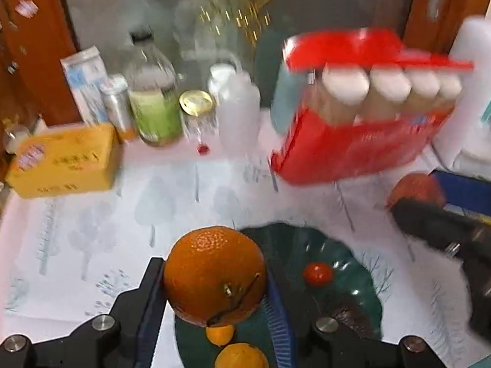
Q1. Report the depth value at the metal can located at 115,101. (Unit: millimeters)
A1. 430 millimeters

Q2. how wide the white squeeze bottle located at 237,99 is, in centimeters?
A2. 6.3 centimeters

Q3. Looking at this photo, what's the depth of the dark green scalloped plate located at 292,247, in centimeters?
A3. 36.0 centimeters

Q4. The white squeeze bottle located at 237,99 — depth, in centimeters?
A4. 39.9 centimeters

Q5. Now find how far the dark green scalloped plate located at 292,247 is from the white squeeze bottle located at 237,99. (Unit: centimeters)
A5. 21.0 centimeters

